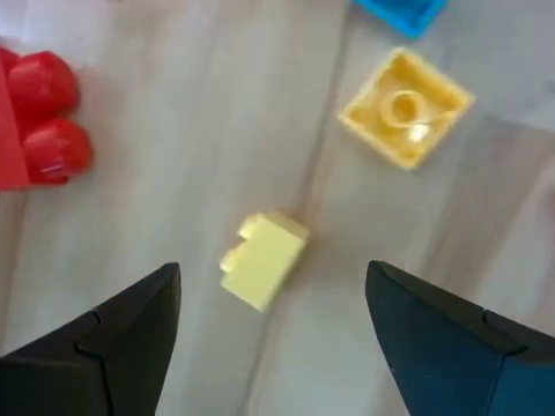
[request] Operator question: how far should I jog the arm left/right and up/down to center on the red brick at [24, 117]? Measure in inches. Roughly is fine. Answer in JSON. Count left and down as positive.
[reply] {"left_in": 4, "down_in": -1}
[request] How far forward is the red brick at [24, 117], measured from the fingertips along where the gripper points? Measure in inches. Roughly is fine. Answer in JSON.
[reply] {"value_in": 3}
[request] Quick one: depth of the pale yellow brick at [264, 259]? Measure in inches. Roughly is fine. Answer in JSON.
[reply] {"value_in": 6}
